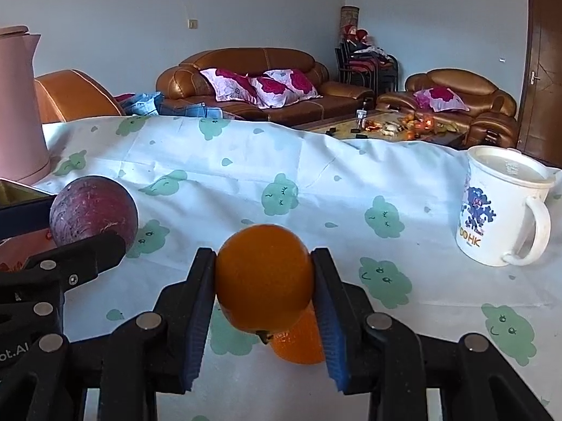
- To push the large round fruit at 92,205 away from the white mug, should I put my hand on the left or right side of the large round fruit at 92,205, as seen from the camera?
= right
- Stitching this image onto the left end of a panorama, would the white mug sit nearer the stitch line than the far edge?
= yes
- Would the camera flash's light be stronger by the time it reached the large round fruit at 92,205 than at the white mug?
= yes
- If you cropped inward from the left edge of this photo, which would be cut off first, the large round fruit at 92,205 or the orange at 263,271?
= the large round fruit
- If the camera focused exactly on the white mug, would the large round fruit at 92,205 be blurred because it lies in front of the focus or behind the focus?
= in front of the focus
